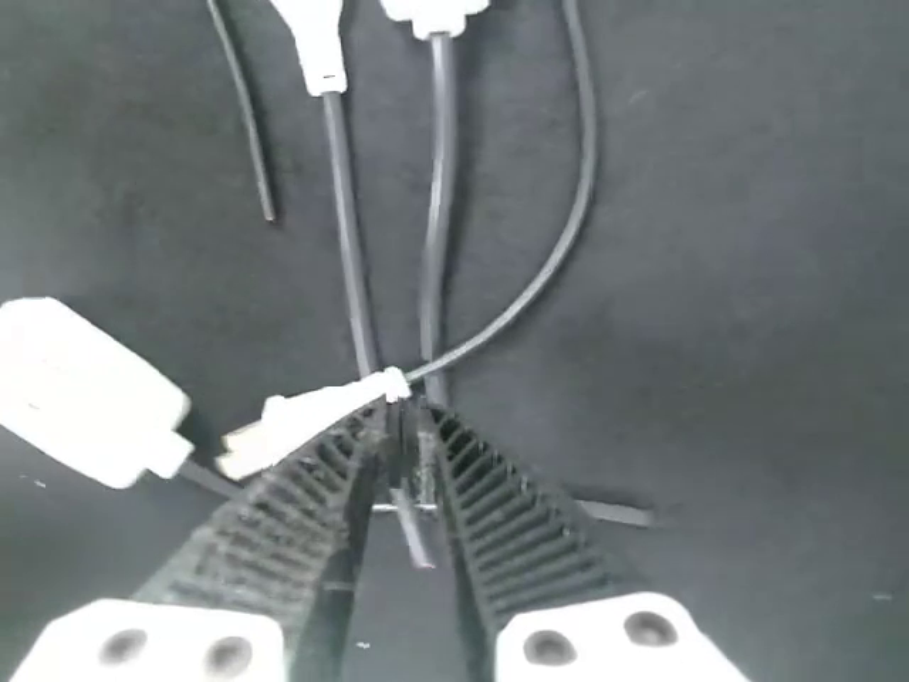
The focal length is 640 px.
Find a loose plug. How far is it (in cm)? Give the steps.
Pixel: (306, 412)
Edges: (214, 459), (397, 368)
Size in the image = √((397 - 214)² + (459 - 368)²) = 204 px
Real size ≈ 5.9 cm
Depth = focal length · real size / size in the image = 640 · 5.9 / 204 = 18.5 cm
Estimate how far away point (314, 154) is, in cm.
17.5
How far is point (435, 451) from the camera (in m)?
0.119
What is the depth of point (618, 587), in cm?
8.4
